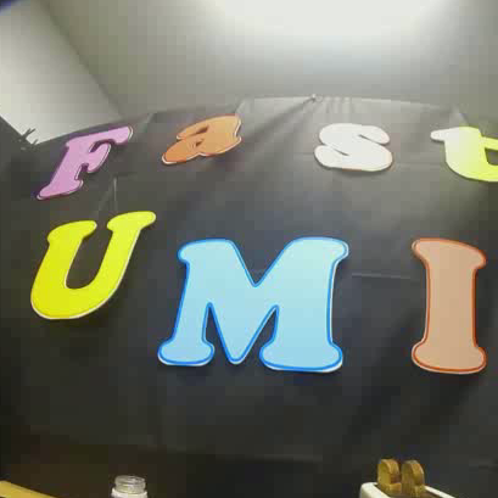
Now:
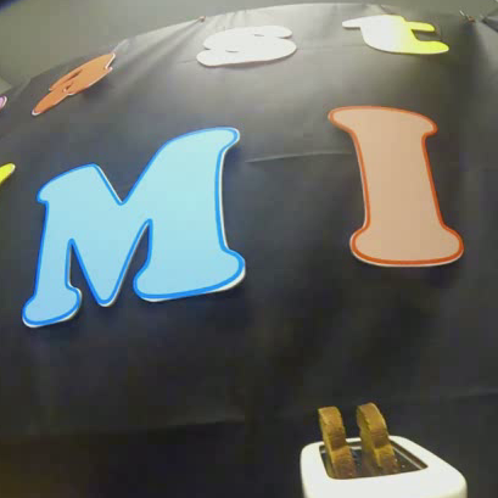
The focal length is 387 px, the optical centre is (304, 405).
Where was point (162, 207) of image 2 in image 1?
[287, 298]
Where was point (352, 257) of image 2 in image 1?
[411, 361]
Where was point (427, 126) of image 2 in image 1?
[480, 260]
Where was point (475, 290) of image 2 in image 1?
[489, 391]
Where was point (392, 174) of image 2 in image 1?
[448, 302]
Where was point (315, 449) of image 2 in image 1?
[371, 486]
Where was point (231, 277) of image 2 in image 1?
[332, 364]
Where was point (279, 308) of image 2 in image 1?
[357, 387]
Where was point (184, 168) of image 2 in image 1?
[306, 270]
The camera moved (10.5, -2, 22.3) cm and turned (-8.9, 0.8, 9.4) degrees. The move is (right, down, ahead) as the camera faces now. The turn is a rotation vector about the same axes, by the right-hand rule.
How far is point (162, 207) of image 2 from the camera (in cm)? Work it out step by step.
In image 1: (287, 298)
Lens distortion: too large to triangulate
Depth ≈ 44.1 cm
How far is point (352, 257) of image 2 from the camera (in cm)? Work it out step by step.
In image 1: (411, 361)
Lens distortion: too large to triangulate
Depth ≈ 45.7 cm
